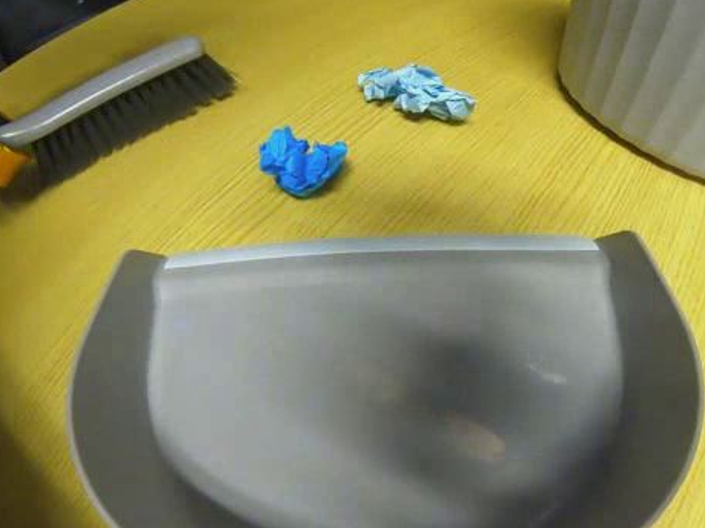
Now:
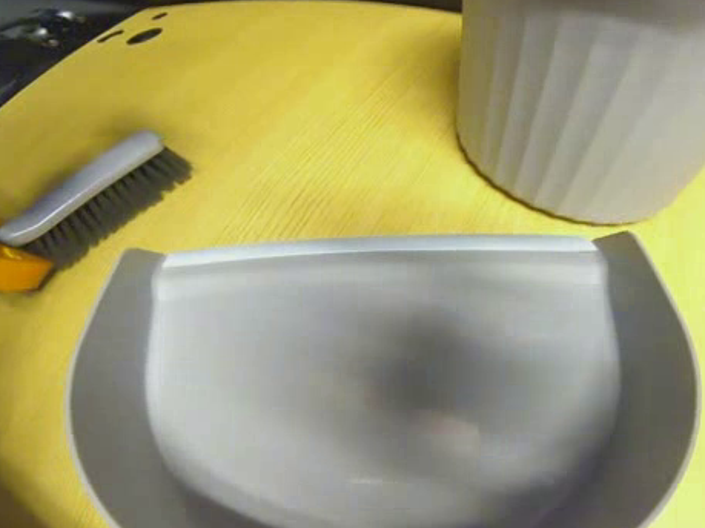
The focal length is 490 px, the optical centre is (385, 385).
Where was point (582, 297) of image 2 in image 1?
moved
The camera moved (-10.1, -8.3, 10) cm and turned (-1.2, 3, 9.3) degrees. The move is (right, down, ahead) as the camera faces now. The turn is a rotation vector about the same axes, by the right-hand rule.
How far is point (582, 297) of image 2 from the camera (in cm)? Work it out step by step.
Same point in image 1: it moved, so can't triangulate
Estimated depth ≈ 17.5 cm
